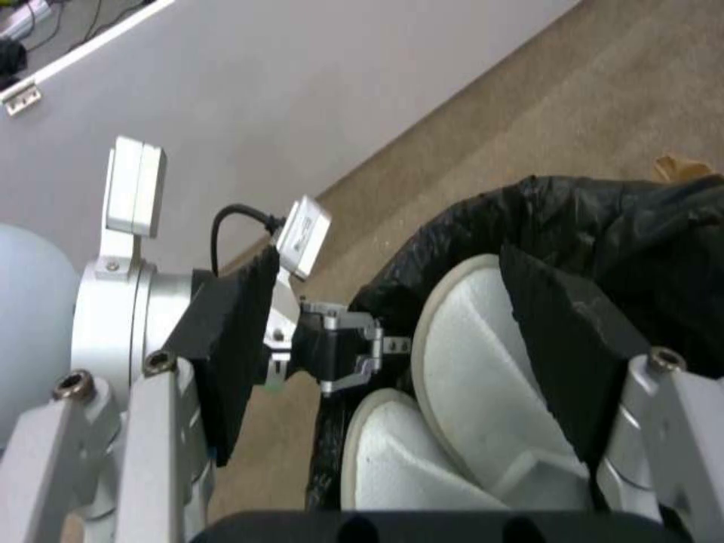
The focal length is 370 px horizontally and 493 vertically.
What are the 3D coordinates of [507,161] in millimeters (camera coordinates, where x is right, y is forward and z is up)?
(322, 817, 185)

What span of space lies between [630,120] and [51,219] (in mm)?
1131

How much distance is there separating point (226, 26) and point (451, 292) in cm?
55.2

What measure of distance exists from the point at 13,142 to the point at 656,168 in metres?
1.042

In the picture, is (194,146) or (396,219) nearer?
(194,146)

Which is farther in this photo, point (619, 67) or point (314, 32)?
point (619, 67)

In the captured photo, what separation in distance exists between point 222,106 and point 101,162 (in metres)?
0.205

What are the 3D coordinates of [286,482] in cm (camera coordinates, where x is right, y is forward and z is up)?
(-12.7, 61.2, -26.5)

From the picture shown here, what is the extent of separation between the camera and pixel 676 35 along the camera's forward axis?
88.1 cm

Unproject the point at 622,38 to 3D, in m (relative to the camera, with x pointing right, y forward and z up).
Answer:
(0.650, 0.912, 0.437)

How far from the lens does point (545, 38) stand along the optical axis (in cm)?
96.7

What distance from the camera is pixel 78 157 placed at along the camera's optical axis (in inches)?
22.65

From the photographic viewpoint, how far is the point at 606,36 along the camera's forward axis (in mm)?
929

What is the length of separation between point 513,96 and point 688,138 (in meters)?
0.352

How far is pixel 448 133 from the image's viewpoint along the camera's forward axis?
0.888 metres

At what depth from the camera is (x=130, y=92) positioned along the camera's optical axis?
1.869ft

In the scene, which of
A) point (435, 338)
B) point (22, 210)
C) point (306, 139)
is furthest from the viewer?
point (306, 139)

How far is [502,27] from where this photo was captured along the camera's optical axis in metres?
0.884

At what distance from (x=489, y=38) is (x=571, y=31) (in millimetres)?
262

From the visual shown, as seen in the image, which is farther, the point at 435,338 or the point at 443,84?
the point at 443,84

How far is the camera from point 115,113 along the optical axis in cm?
57.2

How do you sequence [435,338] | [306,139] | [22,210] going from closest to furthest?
[435,338]
[22,210]
[306,139]

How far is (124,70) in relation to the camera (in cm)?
55.1
